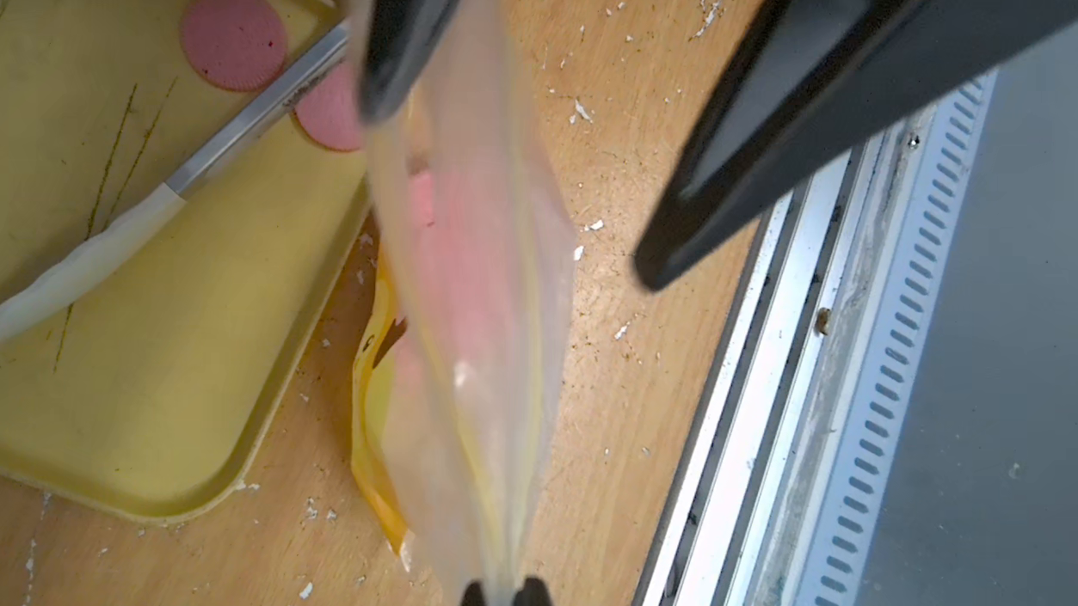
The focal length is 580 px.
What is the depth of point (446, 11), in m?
0.08
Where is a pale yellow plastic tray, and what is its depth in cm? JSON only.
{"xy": [3, 113], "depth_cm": 23.5}
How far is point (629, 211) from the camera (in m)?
0.32
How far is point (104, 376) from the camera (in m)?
0.24
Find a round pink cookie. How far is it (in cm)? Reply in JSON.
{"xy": [232, 34], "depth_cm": 26.1}
